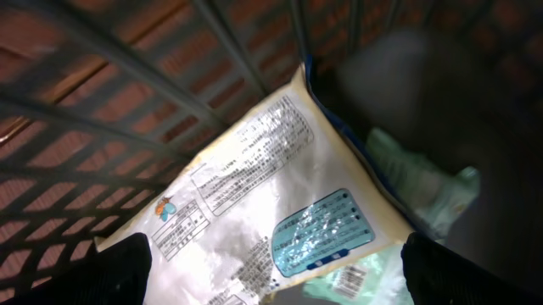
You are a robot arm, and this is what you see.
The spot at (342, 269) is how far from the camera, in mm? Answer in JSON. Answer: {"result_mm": 180}
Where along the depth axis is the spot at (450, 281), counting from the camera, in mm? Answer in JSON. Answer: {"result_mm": 72}
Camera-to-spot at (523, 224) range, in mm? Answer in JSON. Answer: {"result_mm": 186}
